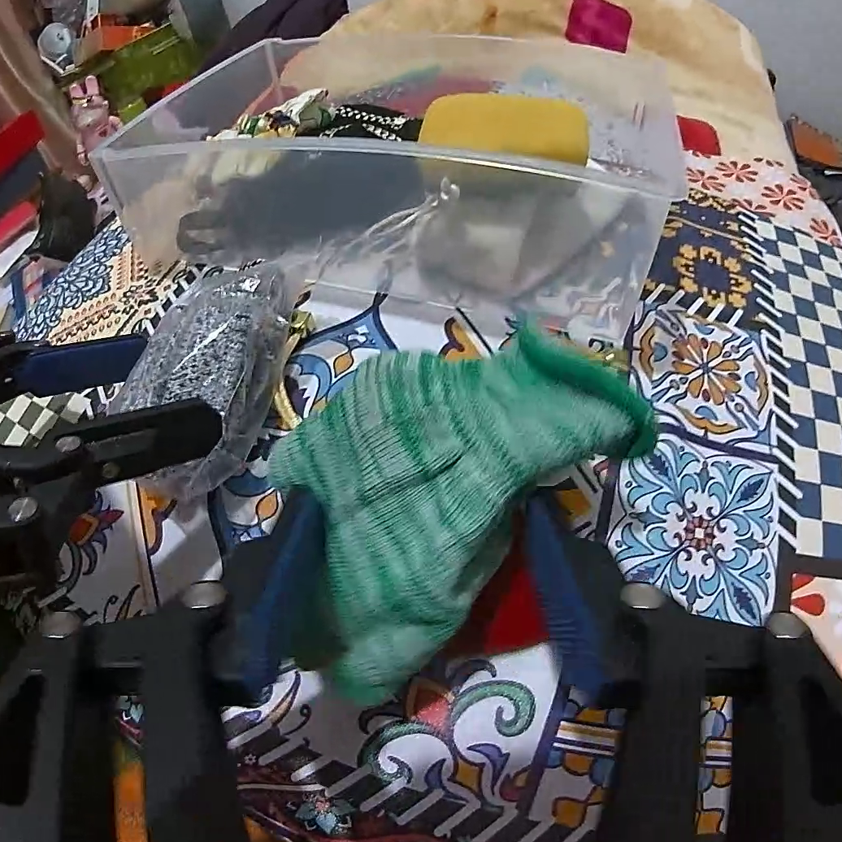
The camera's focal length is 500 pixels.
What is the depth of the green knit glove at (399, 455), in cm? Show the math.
Real size ~ 5.4 cm
Opposite edges: (341, 394), (500, 561)
Size in pixels = sqrt((500 - 341)**2 + (561 - 394)**2) = 231 px
Distance from the camera = focal length * real size / size in pixels = 500 * 5.4 / 231 = 11.7 cm
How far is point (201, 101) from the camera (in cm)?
24.0
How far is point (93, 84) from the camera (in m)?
0.835
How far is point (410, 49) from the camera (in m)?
0.256
